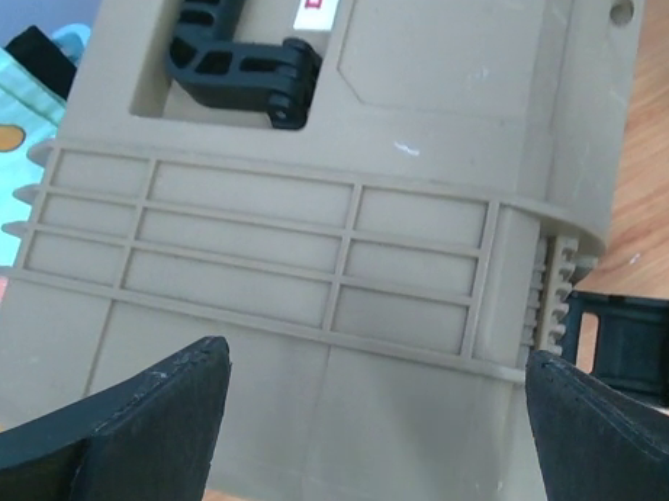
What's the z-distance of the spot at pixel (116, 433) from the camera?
8.9 centimeters
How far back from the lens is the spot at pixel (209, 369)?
13.5 centimeters
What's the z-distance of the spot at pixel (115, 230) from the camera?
23.1 centimeters
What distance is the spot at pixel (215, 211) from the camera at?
22.1 centimeters
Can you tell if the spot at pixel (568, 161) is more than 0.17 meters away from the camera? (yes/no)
Yes
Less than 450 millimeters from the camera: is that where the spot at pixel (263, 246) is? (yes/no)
Yes
